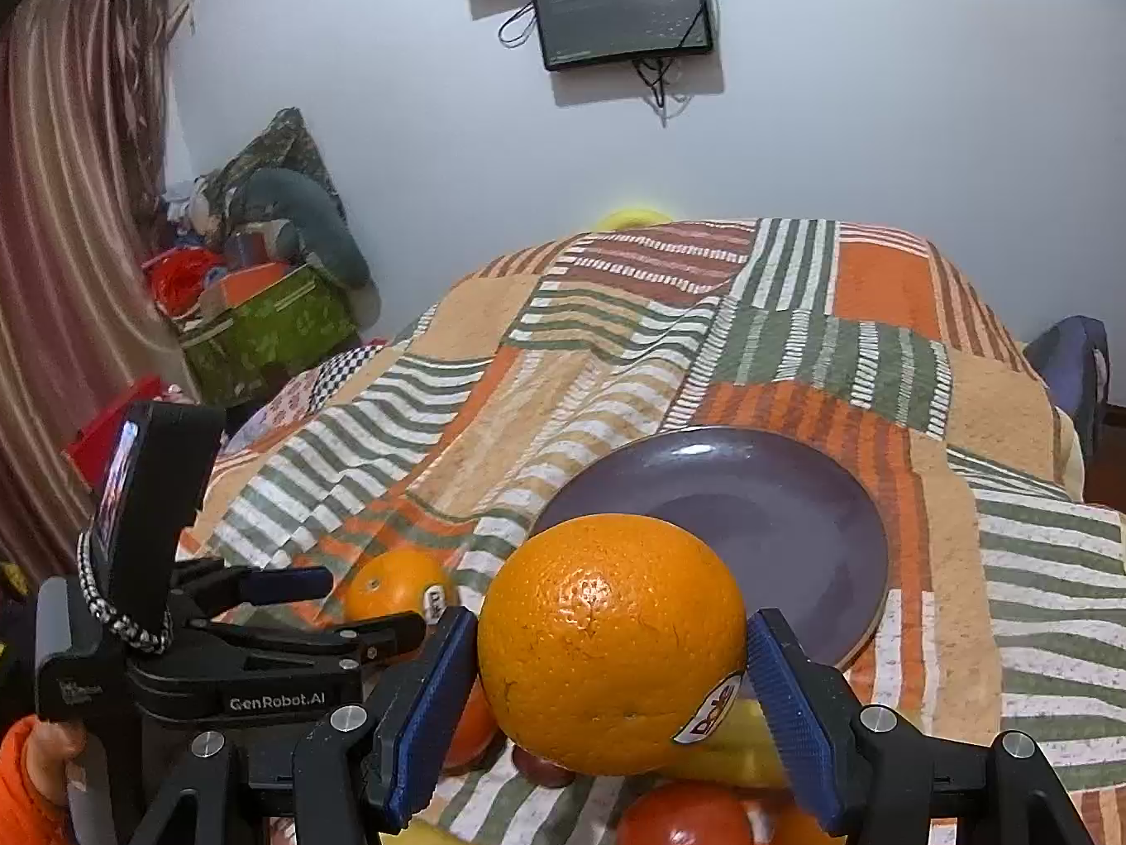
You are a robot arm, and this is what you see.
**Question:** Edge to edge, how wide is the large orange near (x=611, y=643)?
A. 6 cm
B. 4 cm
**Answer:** A

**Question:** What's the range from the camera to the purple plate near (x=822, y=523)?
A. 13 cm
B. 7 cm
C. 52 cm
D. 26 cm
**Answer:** D

